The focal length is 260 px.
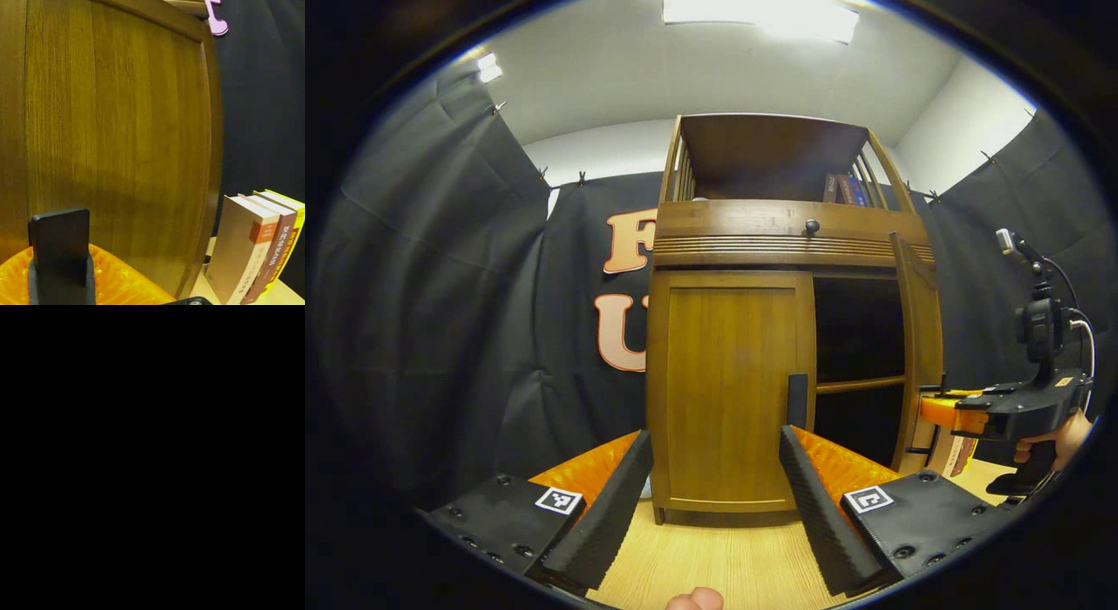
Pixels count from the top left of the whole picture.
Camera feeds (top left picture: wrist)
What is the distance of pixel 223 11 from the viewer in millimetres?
928

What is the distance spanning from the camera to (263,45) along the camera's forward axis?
965mm

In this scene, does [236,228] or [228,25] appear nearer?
[236,228]

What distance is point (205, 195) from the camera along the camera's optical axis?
34.2 centimetres

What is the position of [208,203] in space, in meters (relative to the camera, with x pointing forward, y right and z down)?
(0.350, 0.085, 0.081)

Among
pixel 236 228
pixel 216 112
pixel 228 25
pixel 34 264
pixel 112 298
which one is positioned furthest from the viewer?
pixel 228 25

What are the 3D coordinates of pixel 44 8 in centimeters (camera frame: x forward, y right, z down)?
(13.4, -6.5, -11.2)

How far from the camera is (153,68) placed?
0.756ft

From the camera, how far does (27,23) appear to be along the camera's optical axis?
4.97 inches

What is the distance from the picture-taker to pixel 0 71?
0.117 metres

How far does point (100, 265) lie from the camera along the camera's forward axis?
0.382ft

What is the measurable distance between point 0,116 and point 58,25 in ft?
0.281

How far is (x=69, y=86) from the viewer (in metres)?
0.157

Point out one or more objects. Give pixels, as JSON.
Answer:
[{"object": "book spines", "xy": [265, 247]}]

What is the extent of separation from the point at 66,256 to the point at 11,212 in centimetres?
4.7

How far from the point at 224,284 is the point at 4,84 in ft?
2.221

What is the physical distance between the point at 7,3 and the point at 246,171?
3.345ft

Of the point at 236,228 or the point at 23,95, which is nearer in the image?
the point at 23,95
